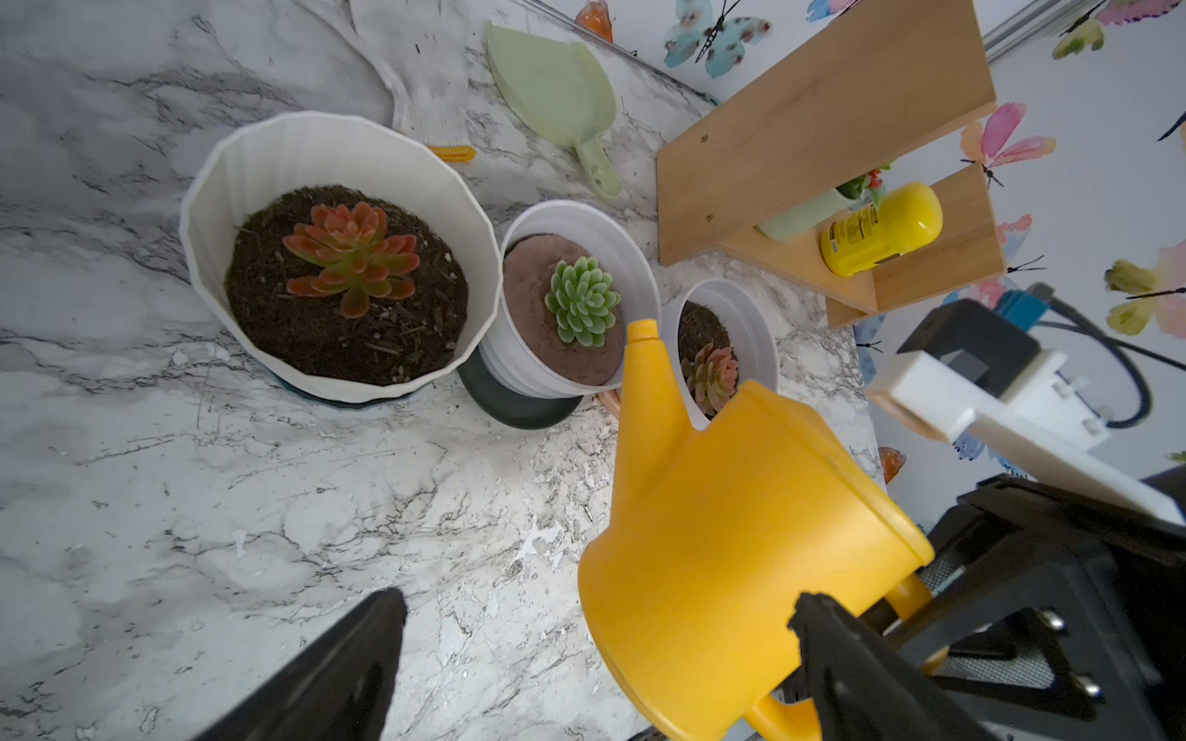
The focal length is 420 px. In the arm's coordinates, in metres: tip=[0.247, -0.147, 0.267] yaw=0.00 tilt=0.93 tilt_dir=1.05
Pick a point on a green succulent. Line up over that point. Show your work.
Green succulent: at (582, 299)
Spot straight below the gripper: (403, 545)
Gap right in the picture ~ 0.076 m
Gap up in the picture ~ 0.154 m
Picture right, in the arm's axes = (cos(yaw), sin(yaw)) = (cos(0.00), sin(0.00)) = (1.000, 0.000)
Picture up, in the arm's axes = (-sin(yaw), cos(yaw)) = (0.000, 1.000)
Move = gap right * picture right + gap up * picture up = 0.076 * (1.000, 0.000) + 0.154 * (0.000, 1.000) = (0.076, 0.154) m
Target = tip + move = (0.247, -0.147) + (0.076, 0.154) = (0.323, 0.007) m
Length of the move = sqrt(0.076**2 + 0.154**2) = 0.172 m
Lined up to begin with (within 0.02 m)? 0.172 >= 0.02, so no
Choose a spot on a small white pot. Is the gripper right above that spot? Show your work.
Small white pot: at (570, 220)
Spot straight below the gripper: (403, 545)
Gap right in the picture ~ 0.071 m
Gap up in the picture ~ 0.220 m
Picture right, in the arm's axes = (cos(yaw), sin(yaw)) = (cos(0.00), sin(0.00)) = (1.000, 0.000)
Picture up, in the arm's axes = (-sin(yaw), cos(yaw)) = (0.000, 1.000)
Move = gap right * picture right + gap up * picture up = 0.071 * (1.000, 0.000) + 0.220 * (0.000, 1.000) = (0.071, 0.220) m
Target = tip + move = (0.247, -0.147) + (0.071, 0.220) = (0.318, 0.073) m
Length of the move = sqrt(0.071**2 + 0.220**2) = 0.231 m
Lined up (within 0.02 m)? 0.231 >= 0.02, so no
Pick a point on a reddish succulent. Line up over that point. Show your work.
Reddish succulent: at (348, 242)
Spot straight below the gripper: (403, 545)
Gap right in the picture ~ -0.065 m
Gap up in the picture ~ 0.148 m
Picture right, in the arm's axes = (cos(yaw), sin(yaw)) = (cos(0.00), sin(0.00)) = (1.000, 0.000)
Picture up, in the arm's axes = (-sin(yaw), cos(yaw)) = (0.000, 1.000)
Move = gap right * picture right + gap up * picture up = -0.065 * (1.000, 0.000) + 0.148 * (0.000, 1.000) = (-0.065, 0.148) m
Target = tip + move = (0.247, -0.147) + (-0.065, 0.148) = (0.182, 0.001) m
Length of the move = sqrt((-0.065)**2 + 0.148**2) = 0.162 m
Lined up to begin with (within 0.02 m)? 0.162 >= 0.02, so no
